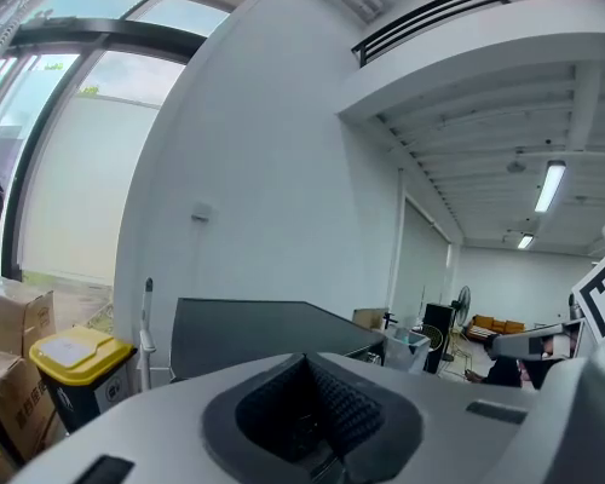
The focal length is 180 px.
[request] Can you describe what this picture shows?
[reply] A wide-angle view over a grey and black device shows a tall white-walled room with large windows on the left, a black bin with a yellow lid, cardboard boxes, and a fan and a brown sofa in the background.
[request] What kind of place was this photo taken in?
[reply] A high-ceilinged indoor workspace
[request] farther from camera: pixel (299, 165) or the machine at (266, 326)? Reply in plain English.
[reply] Of pixel (299, 165) and the machine at (266, 326), the more distant from the viewpoint is pixel (299, 165).
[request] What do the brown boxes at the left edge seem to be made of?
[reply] Cardboard
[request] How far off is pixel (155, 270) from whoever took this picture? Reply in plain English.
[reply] The picture puts pixel (155, 270) at a depth of 72.9 cm.
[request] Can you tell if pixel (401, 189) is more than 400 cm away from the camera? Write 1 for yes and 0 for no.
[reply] 0
